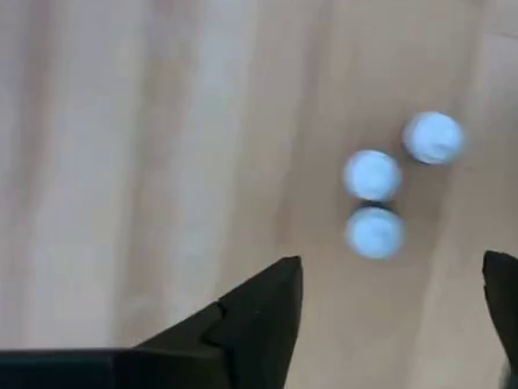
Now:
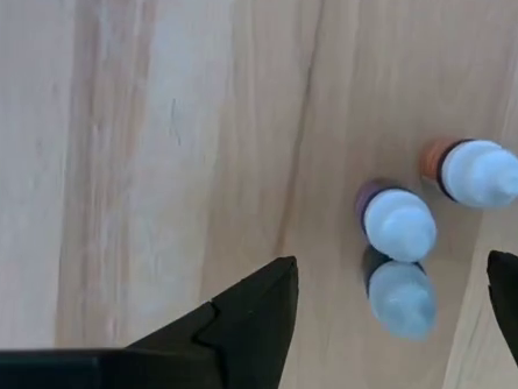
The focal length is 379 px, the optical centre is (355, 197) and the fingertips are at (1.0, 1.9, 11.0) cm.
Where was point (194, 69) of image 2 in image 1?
[228, 68]
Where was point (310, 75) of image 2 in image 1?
[314, 70]
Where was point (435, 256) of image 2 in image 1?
[411, 213]
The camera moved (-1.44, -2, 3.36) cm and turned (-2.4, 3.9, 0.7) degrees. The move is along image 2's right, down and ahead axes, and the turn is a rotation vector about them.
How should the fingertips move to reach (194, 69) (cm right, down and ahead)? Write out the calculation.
Same point in image 1: (228, 68)
Lens distortion: small
Without the rotation = (228, 68) rotated by (2.4, -3.9, -0.7) degrees = (195, 48)
Disparity in y = 48 - 69 = -21 px
Pixels from centre = 48 - 197 = -149 px
Depth = (focal length · move down - pixels from centre · move ahead) / disparity = (379 · (-2) - (-149) · 3.36) / (-21) = (-758 - (-500.64)) / (-21) = -257.36 / (-21) = 12.3 cm
Right of the camera = (x - centre x) · depth / focal length = (194 - 355) · 12.3 / 379 = -5.2 cm
Down from the camera = (y - centre y) · depth / focal length = (69 - 197) · 12.3 / 379 = -4.2 cm
From the fingertips = (right, down, depth) - fingertips = (-5.2, -4.2, 12.3) - (1.0, 1.9, 11.0) = (-6.2, -6.1, 1.3) cm
Between the fingers? no
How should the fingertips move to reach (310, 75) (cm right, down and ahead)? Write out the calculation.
Same point in image 1: (314, 70)
Lens distortion: small
Without the rotation = (314, 70) rotated by (2.4, -3.9, -0.7) degrees = (285, 51)
Disparity in x = 285 - 310 = -25 px
Pixels from centre = 285 - 355 = -70 px
Depth = (focal length · move right - pixels from centre · move ahead) / disparity = (379 · (-1.44) - (-70) · 3.36) / (-25) = (-545.76 - (-235.2)) / (-25) = -310.56 / (-25) = 12.4 cm
Right of the camera = (x - centre x) · depth / focal length = (310 - 355) · 12.4 / 379 = -1.5 cm
Down from the camera = (y - centre y) · depth / focal length = (75 - 197) · 12.4 / 379 = -4.0 cm
From the fingertips = (right, down, depth) - fingertips = (-1.5, -4.0, 12.4) - (1.0, 1.9, 11.0) = (-2.5, -5.9, 1.4) cm
Between the fingers? no
